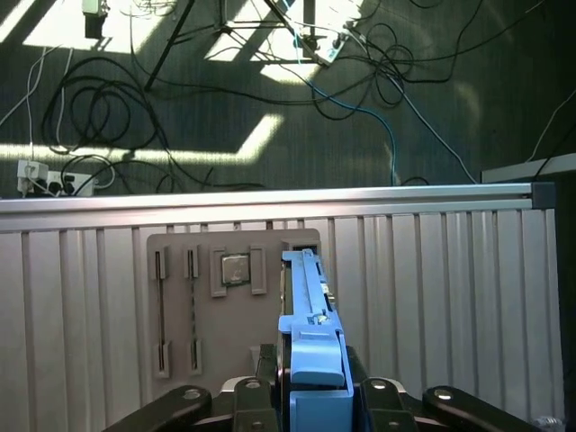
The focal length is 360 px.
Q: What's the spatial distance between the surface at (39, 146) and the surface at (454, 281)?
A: around 51.3 inches
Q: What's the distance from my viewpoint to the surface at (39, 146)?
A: around 46.1 inches
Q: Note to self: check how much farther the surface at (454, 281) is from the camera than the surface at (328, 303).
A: around 12.7 inches
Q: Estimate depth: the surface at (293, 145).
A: around 51.5 inches
